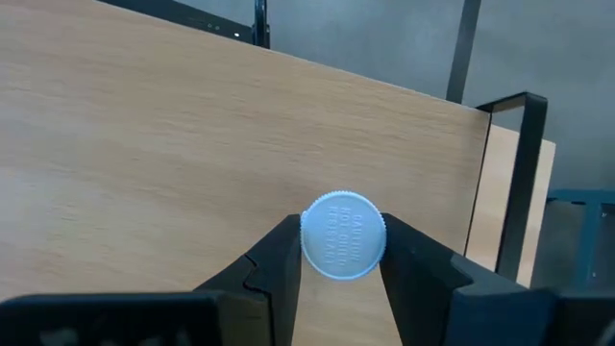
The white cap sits 0.7 in from the gripper's fingertips.
